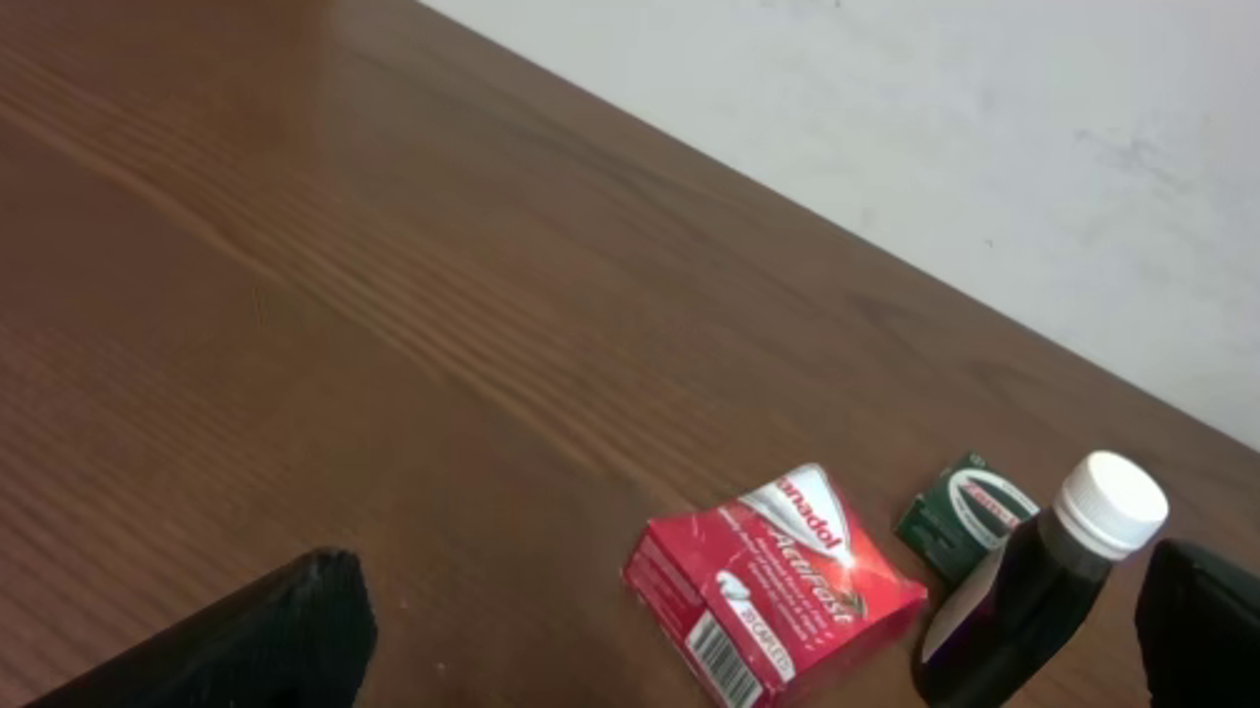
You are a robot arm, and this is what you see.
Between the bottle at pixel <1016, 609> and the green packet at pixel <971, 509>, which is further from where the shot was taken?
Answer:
The green packet is the farther one.
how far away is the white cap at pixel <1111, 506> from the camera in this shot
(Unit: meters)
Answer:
0.256m from the camera.
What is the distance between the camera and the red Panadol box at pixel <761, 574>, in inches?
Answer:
Around 10.7in.
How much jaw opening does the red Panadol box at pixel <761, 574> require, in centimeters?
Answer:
roughly 8.1cm
